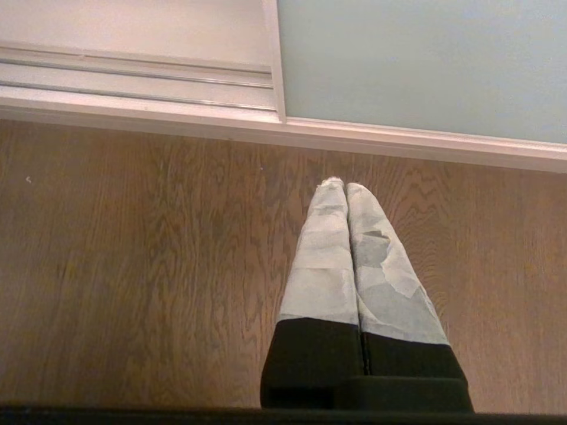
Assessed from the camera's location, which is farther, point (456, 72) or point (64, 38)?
point (64, 38)

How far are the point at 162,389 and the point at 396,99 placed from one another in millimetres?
567

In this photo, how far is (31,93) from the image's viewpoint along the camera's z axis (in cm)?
65.5

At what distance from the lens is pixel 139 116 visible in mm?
658

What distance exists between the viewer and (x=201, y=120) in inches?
25.46

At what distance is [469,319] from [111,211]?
2.107ft

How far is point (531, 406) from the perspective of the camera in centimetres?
57.4

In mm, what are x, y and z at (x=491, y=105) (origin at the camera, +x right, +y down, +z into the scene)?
(290, -148, 508)

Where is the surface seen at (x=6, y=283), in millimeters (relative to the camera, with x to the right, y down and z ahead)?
(-458, 117, 655)

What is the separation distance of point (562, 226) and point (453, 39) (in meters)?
0.459

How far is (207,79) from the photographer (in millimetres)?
649

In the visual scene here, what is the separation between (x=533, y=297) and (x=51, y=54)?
926 millimetres

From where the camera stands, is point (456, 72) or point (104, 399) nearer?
point (456, 72)

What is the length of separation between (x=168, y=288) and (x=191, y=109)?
0.983ft

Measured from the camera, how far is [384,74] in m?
0.469

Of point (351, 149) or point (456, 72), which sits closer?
point (456, 72)

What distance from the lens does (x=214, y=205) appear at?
673 millimetres

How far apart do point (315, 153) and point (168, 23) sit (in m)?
0.337

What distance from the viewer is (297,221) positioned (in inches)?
26.07

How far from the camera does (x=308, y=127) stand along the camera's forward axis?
2.055 ft

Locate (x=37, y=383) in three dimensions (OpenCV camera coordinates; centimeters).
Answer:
(-38.7, 27.0, 61.9)
